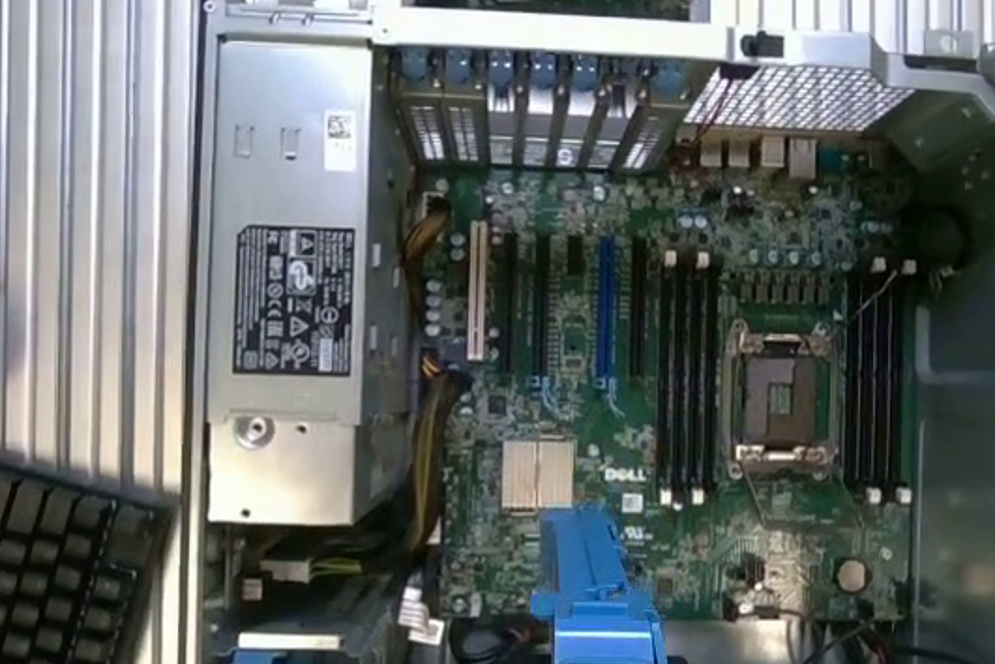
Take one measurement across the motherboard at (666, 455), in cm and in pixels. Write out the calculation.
Actual size: about 28.6 cm
Opposite edges: (665, 614), (668, 174)
Apparent size = sqrt((668 - 665)^2 + (614 - 174)^2) = 440 px
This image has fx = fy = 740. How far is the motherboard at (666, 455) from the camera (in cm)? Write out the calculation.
Depth = focal length * actual size / apparent size = 740 * 28.6 / 440 = 48.1 cm
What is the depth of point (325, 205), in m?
0.320
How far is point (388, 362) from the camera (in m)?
0.379
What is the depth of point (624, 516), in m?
0.475
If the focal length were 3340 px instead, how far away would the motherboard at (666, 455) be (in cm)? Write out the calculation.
Depth = focal length * actual size / apparent size = 3340 * 28.6 / 440 = 217.1 cm
